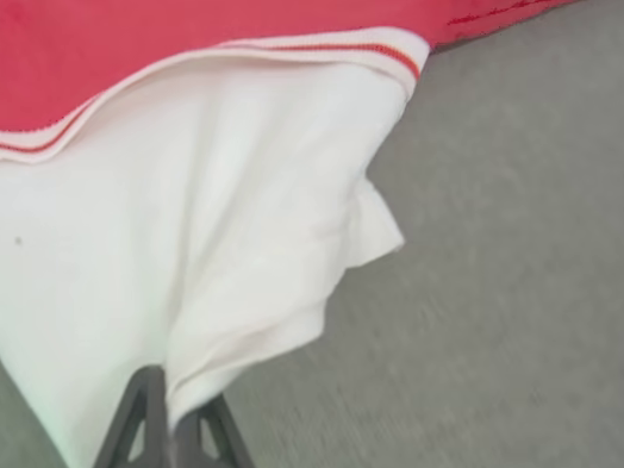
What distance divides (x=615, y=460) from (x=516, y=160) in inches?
3.65

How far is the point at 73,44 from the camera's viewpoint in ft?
0.626

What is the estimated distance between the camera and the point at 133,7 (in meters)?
0.204

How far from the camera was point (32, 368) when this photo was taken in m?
0.131

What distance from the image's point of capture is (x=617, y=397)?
6.96 inches

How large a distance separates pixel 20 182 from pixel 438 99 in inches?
5.52

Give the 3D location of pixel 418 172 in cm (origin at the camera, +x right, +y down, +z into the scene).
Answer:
(3.2, -1.9, 20.1)

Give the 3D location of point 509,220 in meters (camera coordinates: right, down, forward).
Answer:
(0.058, -0.003, 0.196)

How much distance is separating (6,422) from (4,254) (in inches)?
1.82

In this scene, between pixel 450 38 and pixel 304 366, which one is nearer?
pixel 304 366

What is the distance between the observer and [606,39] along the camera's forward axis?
240 millimetres

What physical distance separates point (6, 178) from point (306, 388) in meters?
0.104

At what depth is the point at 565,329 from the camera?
18.3cm

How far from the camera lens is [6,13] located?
0.197m

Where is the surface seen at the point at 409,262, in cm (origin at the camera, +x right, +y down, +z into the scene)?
(2.8, 0.9, 18.4)

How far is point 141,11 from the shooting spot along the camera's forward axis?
204mm

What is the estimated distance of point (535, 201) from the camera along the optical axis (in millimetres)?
200

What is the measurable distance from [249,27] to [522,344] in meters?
0.131

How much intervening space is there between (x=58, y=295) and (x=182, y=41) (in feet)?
0.327
